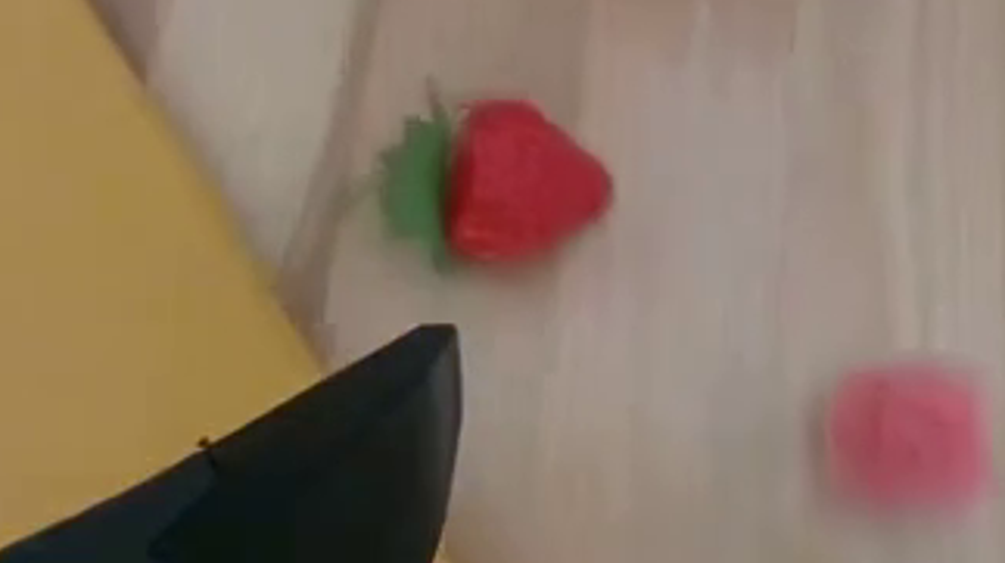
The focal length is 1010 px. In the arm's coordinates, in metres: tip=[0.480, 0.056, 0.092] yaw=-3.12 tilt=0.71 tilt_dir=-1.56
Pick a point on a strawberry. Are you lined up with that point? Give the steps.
Strawberry: pixel (505, 181)
Where the gripper would land, going straight down: (694, 450)
Error right in the image ≈ -0.036 m
Error up in the image ≈ 0.046 m
Image right, in the arm's axes = (cos(yaw), sin(yaw)) = (cos(-3.12), sin(-3.12)) = (-1.000, -0.022)
Image up, in the arm's axes = (-sin(yaw), cos(yaw)) = (0.022, -1.000)
Move = error right * image right + error up * image up = -0.036 * (-1.000, -0.022) + 0.046 * (0.022, -1.000) = (0.037, -0.045) m
New position = tip + move = (0.480, 0.056) + (0.037, -0.045) = (0.517, 0.011) m
Length of the move = sqrt(0.037^2 + (-0.045)^2) = 0.058 m
Lined up (within 0.02 m)? 0.058 >= 0.02, so no
